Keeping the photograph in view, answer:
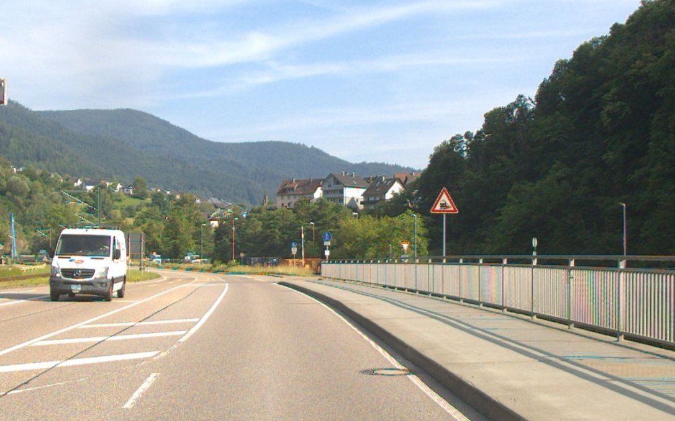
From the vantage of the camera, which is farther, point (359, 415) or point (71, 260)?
point (71, 260)

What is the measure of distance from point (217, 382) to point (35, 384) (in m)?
2.11

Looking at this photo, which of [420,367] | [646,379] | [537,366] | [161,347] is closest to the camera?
[646,379]

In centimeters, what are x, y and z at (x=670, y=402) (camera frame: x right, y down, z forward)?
(298, 165, 911)

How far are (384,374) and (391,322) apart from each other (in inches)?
262

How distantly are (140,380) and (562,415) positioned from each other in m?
5.46

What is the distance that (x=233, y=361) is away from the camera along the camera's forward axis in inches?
563

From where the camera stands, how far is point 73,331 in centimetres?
1895

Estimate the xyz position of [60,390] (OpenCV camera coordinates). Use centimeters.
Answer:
(-309, 191, 1098)

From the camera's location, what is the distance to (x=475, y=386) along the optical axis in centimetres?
1058

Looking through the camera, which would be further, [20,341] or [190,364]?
[20,341]

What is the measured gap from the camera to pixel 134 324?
21.4m

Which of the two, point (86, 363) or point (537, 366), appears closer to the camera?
point (537, 366)

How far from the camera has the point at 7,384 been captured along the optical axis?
1136cm

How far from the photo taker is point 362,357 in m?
15.2

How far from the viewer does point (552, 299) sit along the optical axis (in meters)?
18.6

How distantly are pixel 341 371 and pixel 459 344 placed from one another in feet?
8.38

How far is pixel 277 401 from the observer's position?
10.5 meters

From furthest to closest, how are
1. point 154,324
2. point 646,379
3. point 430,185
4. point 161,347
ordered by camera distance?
point 430,185 > point 154,324 > point 161,347 > point 646,379

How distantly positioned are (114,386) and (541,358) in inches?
209

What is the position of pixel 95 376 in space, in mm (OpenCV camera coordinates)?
(-2991, 1950, 12194)

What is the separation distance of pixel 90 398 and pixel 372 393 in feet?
10.2

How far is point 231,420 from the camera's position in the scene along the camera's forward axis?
29.9 ft
